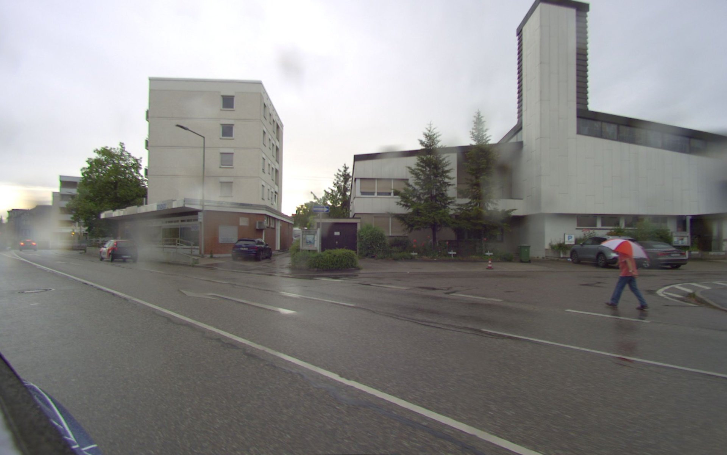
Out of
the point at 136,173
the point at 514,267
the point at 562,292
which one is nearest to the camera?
the point at 562,292

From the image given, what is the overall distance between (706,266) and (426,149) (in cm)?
1680

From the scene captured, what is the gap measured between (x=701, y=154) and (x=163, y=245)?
126ft

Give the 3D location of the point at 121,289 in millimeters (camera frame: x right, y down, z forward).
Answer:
(-6625, 1705, 10576)

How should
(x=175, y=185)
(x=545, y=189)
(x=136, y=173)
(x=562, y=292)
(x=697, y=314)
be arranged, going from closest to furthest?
1. (x=697, y=314)
2. (x=562, y=292)
3. (x=545, y=189)
4. (x=175, y=185)
5. (x=136, y=173)

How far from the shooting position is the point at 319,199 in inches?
1229

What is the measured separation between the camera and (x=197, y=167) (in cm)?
3668

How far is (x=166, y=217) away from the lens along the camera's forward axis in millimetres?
31127

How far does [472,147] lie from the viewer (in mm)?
27814

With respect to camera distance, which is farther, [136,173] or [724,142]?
[136,173]

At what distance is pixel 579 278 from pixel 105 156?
56.3 metres

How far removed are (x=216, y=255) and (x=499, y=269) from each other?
19.2 metres

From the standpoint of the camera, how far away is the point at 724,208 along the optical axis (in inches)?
1028

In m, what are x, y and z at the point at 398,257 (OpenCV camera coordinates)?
(2.47, 1.87, 23.08)

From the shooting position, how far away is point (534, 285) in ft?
40.9

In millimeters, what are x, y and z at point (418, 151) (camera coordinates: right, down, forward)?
(4458, -5289, 27657)

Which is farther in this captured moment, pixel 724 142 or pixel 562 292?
pixel 724 142

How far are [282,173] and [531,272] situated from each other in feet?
130

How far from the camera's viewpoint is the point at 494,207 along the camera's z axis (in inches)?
1097

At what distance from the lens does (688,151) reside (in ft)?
87.5

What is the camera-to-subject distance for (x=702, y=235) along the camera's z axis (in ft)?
87.8

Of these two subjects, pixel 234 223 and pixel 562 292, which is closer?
pixel 562 292

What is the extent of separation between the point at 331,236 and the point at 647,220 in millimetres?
21924
